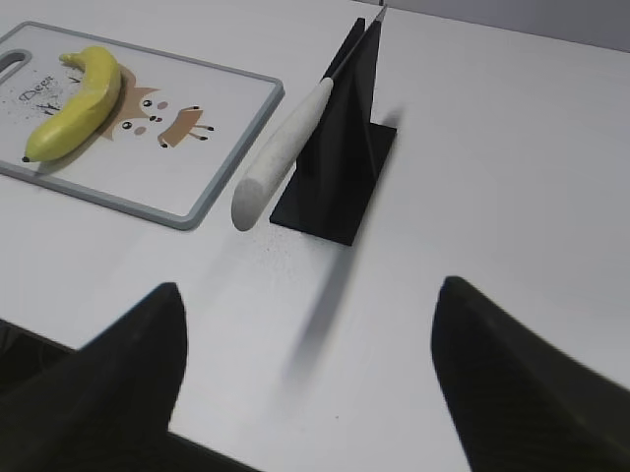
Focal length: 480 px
### Given the gripper's current pointing direction, how far ahead of the fingertips is the handle near (280,162)? No need to be exact. Write numbers in words.
sixteen centimetres

### The handle near (280,162) on the left side of the tool?
yes

